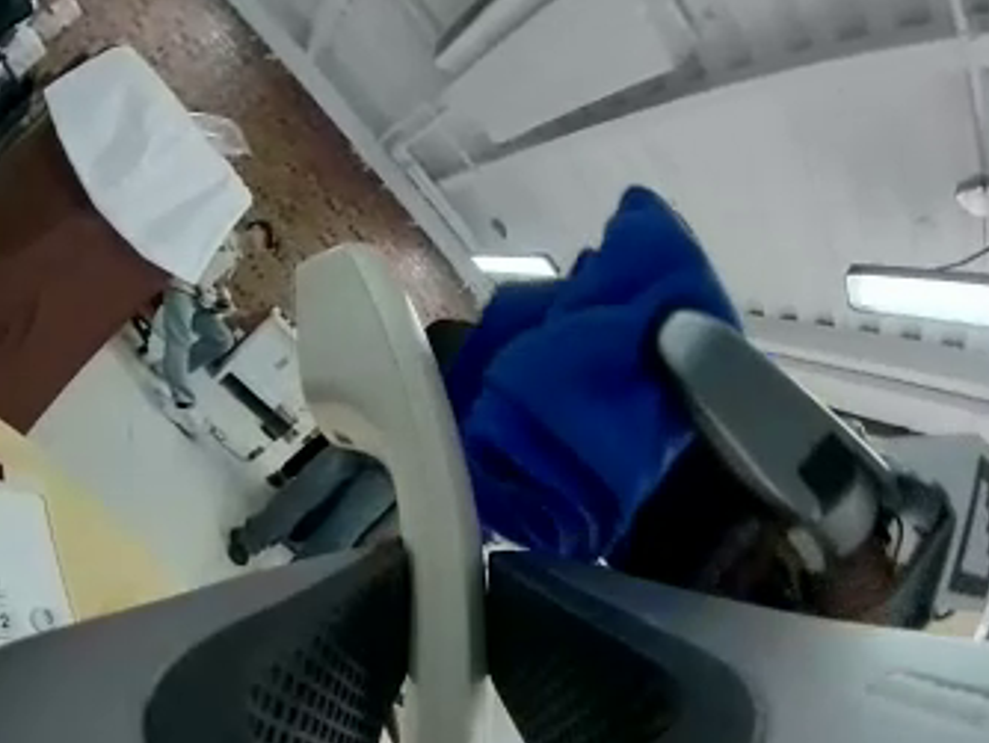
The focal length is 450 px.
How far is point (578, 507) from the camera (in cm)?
12.1
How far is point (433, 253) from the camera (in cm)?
462.6
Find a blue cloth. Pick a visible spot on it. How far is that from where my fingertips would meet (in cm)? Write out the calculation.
Where the fingertips would meet: at (471, 543), depth ≈ 11.0 cm
Blue cloth: at (570, 418), depth ≈ 12.2 cm
Forward = object depth − fingertip depth = 12.2 − 11.0 = 1.2 cm
Right of the fingertips ≈ 2.8 cm
Down from the fingertips ≈ -3.1 cm
Total distance = √(forward² + right² + down²) = √(1.2² + 2.8² + (-3.1)²) = 4.3 cm
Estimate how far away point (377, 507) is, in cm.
191.9
